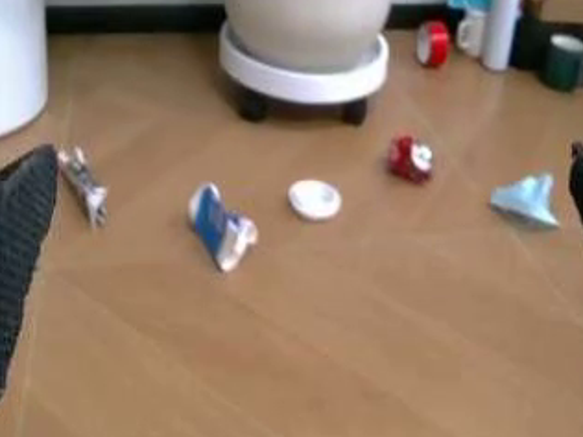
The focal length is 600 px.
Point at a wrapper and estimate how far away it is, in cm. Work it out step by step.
Position in the image: (222, 227)
Opposite edges: (189, 201), (245, 254)
Span in pixels = √((245 − 189)² + (254 − 201)²) = 77 px
True span ≈ 12.2 cm
Depth = focal length × true span / span in pixels = 600 × 12.2 / 77 = 95.1 cm
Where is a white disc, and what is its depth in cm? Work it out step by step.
Position in the image: (312, 196)
Opposite edges: (288, 200), (342, 200)
Span in pixels = 342 − 288 = 54 px
True span ≈ 9.6 cm
Depth = focal length × true span / span in pixels = 600 × 9.6 / 54 = 106.7 cm
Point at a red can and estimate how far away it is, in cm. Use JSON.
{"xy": [408, 157], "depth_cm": 114.3}
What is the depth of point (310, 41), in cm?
120.0
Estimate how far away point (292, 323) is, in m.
0.865
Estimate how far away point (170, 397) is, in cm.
75.8
